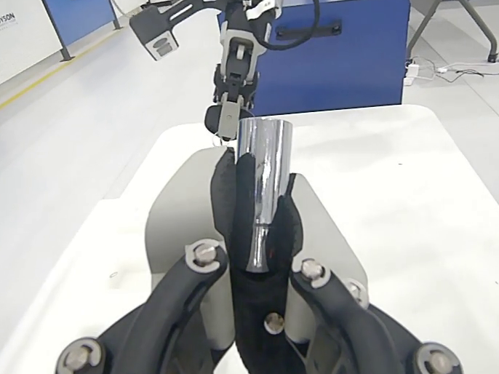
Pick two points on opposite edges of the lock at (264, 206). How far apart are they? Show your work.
Physical size ≈ 5.4 cm
Edge pixels: (264, 117), (264, 272)
Size in pixels = 272 - 117 = 155 px
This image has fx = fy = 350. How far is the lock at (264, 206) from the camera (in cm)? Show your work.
Depth = focal length × physical size / size in pixels = 350 × 5.4 / 155 = 12.2 cm
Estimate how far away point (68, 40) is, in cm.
422.0
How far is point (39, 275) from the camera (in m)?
1.35
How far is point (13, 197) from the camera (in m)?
1.84
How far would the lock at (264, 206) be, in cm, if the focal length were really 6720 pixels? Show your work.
Depth = focal length × physical size / size in pixels = 6720 × 5.4 / 155 = 234.1 cm
